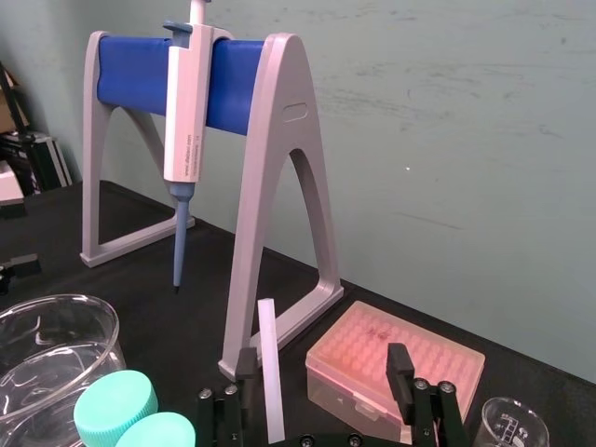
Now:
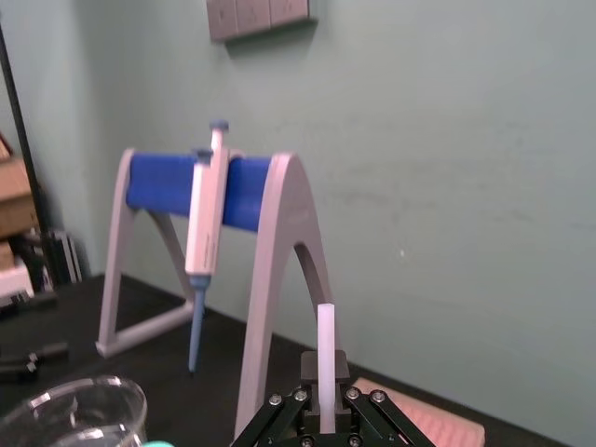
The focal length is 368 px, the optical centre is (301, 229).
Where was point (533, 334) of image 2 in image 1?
[535, 259]
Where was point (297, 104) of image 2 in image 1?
out of view
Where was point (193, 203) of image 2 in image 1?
[169, 95]
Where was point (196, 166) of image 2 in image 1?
[172, 47]
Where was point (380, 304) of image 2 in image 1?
[380, 221]
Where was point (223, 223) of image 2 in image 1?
[208, 124]
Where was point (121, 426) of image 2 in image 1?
[94, 344]
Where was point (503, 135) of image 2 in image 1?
[545, 31]
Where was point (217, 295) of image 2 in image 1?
[211, 207]
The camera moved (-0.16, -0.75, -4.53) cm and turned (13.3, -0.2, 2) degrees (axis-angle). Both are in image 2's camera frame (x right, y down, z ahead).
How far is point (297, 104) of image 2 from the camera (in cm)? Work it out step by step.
Same point in image 1: out of view, so can't triangulate
Depth by eye ~ 74.5 cm
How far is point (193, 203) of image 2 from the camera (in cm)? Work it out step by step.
Same point in image 1: (169, 95)
Lens distortion: small
Without the rotation = (169, 95) rotated by (-13.3, 0.2, -2) degrees = (174, 190)
Shift in x = 174 - 193 = -19 px
Pixels from centre = 174 - 301 = -127 px
Depth = (focal length * move right - pixels from centre * move ahead) / shift = (368 * (-0.16) - (-127) * (-4.53)) / (-19) = (-58.88 - 575.31) / (-19) = -634.19 / (-19) = 33.4 cm
